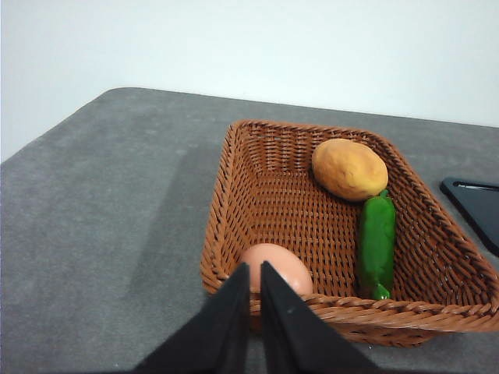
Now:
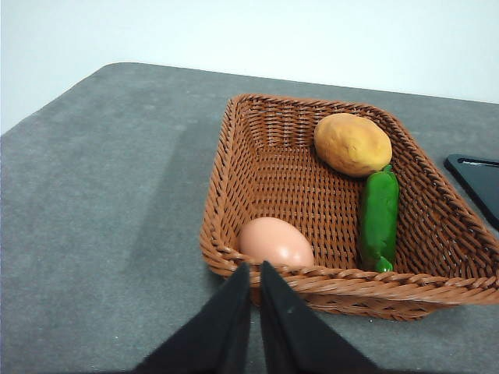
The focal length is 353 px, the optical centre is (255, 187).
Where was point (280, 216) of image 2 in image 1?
[279, 241]
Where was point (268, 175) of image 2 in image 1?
[267, 200]
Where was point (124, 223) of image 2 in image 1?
[125, 248]
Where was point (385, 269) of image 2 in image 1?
[382, 297]
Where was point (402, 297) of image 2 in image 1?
[400, 325]
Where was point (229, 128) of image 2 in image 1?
[229, 155]
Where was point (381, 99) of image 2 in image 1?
[377, 123]
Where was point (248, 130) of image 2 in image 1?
[247, 155]
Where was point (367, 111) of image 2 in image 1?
[363, 136]
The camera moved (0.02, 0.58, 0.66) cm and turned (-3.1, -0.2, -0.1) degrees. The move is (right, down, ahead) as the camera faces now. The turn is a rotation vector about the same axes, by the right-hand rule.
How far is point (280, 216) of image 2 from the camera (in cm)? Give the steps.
Same point in image 1: (279, 241)
Lens distortion: small
With the camera's turn undone = (279, 241) rotated by (3.1, 0.2, 0.1) degrees = (280, 222)
Parallax in y = 222 - 216 = 6 px, too small to triangulate
Depth ≈ 32.4 cm
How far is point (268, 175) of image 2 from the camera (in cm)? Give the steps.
Same point in image 1: (267, 200)
Lens distortion: small
With the camera's turn undone = (267, 200) rotated by (3.1, 0.2, 0.1) degrees = (268, 181)
Parallax in y = 181 - 175 = 6 px, too small to triangulate
Depth ≈ 38.0 cm
